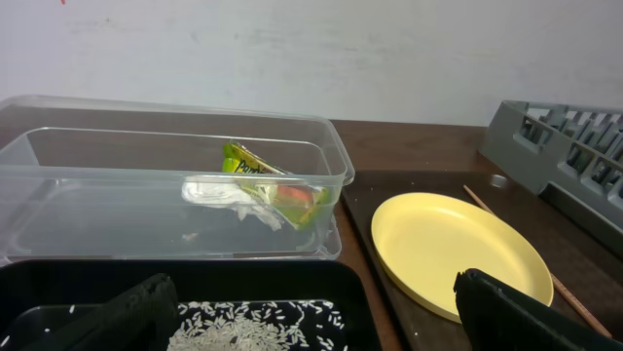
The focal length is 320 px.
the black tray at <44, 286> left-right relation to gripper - left
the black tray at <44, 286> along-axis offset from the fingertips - 0.102 metres
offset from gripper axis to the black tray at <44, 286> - left: 0.200 metres, down: 0.104 metres
